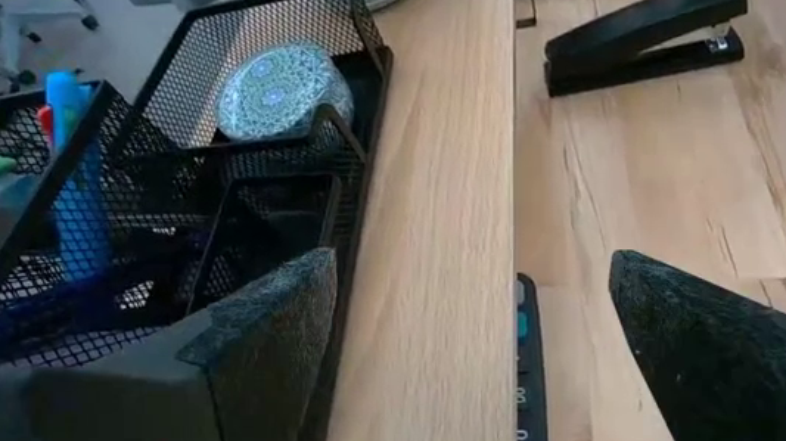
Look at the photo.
Q1. Looking at this photo, which side of the wooden shelf riser holds the round blue-grey disc, left or right?
A1. Left.

Q2. Taking the round blue-grey disc as zero, is the gripper's sideways error toward the camera's left or right?
A2. Right.

